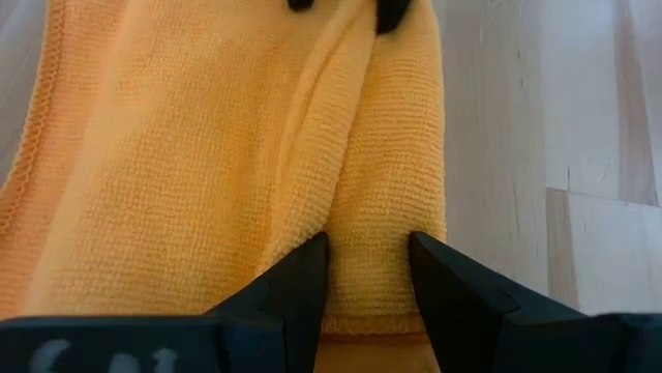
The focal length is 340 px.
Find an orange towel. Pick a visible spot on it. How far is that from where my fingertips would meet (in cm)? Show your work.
Where the fingertips would meet: pixel (365, 248), depth ~ 11.0 cm
Orange towel: pixel (235, 124), depth ~ 12.5 cm
Forward = object depth - fingertip depth = 12.5 - 11.0 = 1.5 cm
Right of the fingertips ~ -4.7 cm
Down from the fingertips ~ -4.3 cm
Straight-line distance = sqrt(forward**2 + right**2 + down**2) = sqrt(1.5**2 + (-4.7)**2 + (-4.3)**2) = 6.5 cm
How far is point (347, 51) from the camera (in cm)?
12.6
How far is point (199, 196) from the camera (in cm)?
11.5
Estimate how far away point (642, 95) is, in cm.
13.2
